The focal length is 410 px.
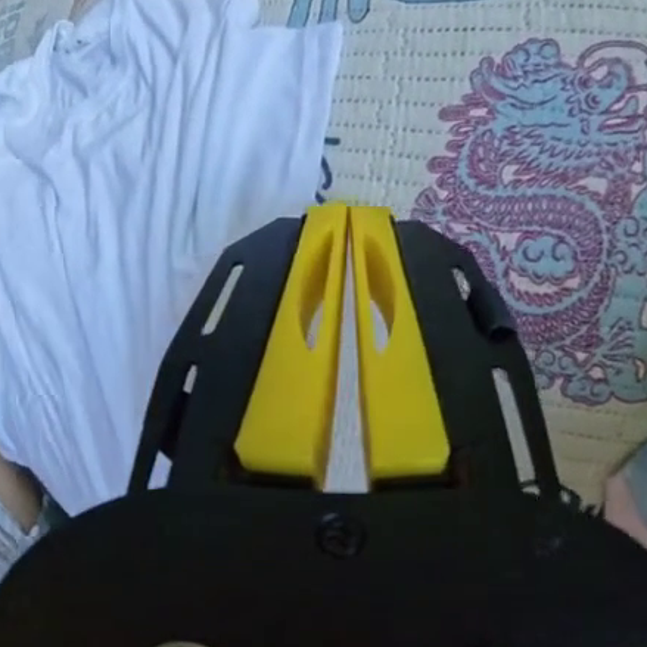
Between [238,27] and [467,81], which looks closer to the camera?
[467,81]

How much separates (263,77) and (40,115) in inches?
13.41

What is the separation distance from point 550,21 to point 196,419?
0.219 meters

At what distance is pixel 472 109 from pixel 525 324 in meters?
0.108

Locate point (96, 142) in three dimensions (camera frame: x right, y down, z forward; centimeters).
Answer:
(-20.9, -15.1, 31.7)

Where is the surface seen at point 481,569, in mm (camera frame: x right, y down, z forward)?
(19, 33, 48)

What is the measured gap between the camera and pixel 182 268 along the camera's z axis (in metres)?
0.281

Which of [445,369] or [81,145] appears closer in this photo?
[445,369]

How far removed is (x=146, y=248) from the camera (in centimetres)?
29.7

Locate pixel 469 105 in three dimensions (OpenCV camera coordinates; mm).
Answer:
(72, -104, 173)

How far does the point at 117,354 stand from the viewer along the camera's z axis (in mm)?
335

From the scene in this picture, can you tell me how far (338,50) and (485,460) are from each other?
222 millimetres

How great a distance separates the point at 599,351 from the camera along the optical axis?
169 mm

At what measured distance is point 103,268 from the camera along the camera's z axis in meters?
0.329

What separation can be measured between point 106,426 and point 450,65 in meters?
0.399

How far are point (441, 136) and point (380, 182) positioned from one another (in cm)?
3.9

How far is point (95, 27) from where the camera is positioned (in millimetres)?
309

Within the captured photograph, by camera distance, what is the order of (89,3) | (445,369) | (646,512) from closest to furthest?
(445,369)
(646,512)
(89,3)

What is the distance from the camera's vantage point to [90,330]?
0.352 metres

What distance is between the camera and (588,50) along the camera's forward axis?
0.459 feet

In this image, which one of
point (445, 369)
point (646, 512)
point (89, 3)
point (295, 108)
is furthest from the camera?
point (89, 3)

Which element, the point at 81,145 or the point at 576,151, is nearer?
the point at 576,151

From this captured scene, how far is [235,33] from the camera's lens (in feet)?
0.753
